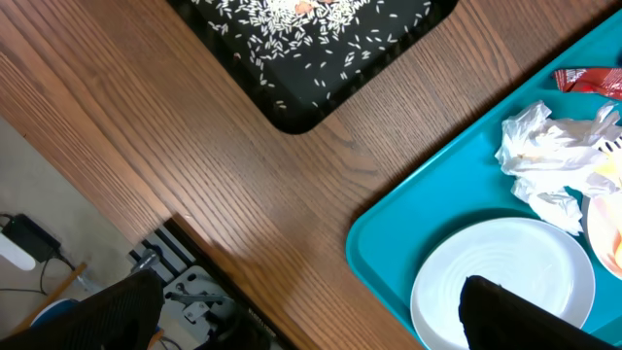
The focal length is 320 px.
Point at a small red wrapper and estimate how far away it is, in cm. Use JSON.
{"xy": [599, 81], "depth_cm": 27.9}
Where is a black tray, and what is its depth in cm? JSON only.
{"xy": [279, 86], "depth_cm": 29.9}
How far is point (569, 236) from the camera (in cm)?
31.4
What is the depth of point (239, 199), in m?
0.333
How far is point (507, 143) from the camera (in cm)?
28.5
